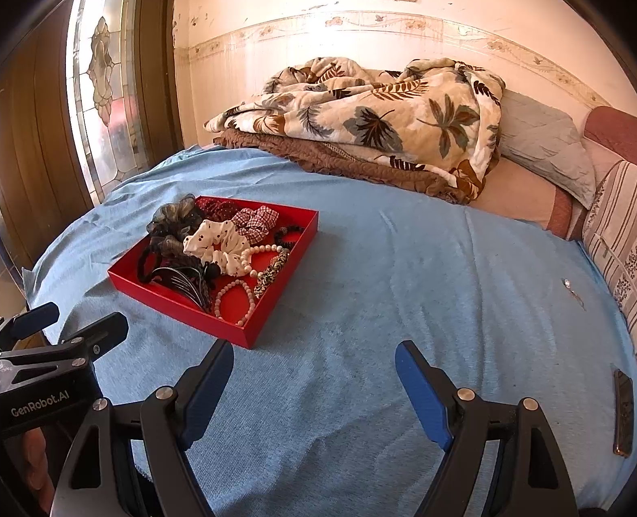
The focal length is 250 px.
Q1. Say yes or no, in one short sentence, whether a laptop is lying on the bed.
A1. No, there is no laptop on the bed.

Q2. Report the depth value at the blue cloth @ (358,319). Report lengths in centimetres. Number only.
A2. 26.5

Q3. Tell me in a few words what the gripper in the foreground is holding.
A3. Nothing

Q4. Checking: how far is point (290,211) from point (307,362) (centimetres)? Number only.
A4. 24.9

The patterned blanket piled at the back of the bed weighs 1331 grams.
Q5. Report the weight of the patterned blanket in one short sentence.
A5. The patterned blanket weighs 1331 grams.

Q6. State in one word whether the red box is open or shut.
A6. Open

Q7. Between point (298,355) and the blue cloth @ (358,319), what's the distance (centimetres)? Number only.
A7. 7.9

